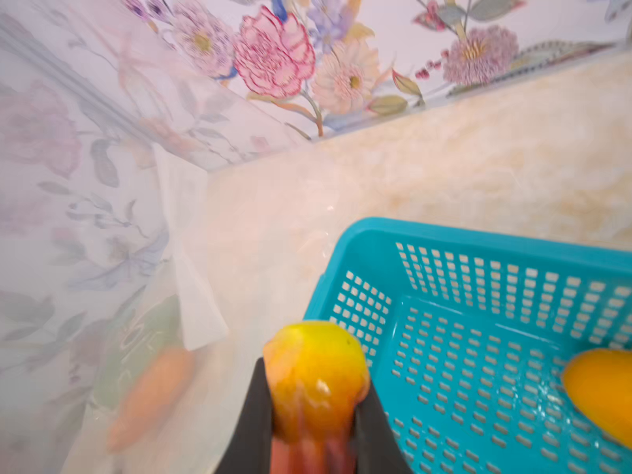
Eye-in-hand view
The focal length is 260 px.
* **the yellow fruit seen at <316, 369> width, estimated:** 2.8 centimetres
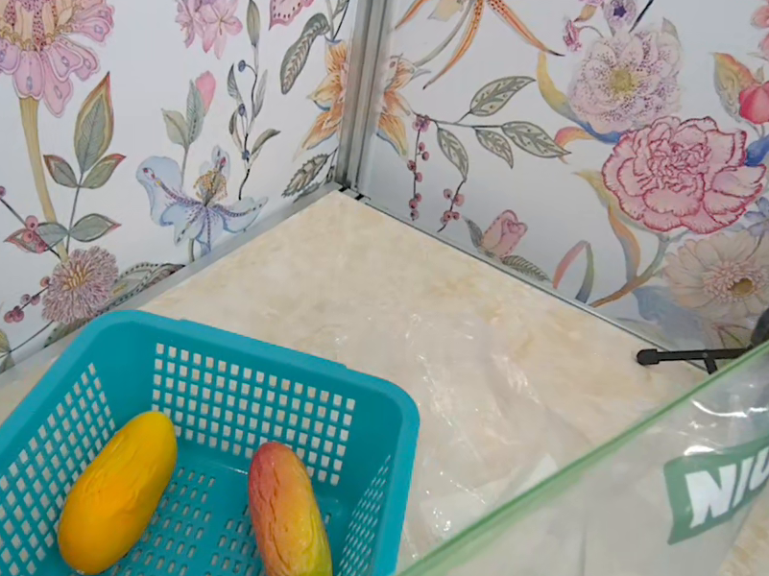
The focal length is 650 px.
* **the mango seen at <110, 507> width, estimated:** 5.7 centimetres
